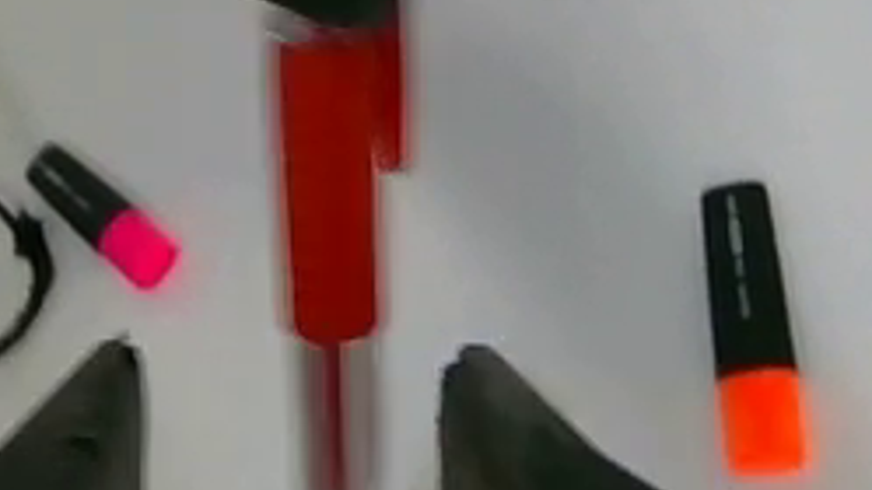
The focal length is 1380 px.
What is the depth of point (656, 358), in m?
0.498
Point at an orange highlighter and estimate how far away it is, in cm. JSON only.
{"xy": [758, 372], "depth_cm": 46.4}
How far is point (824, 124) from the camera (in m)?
0.502
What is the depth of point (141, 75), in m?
0.675
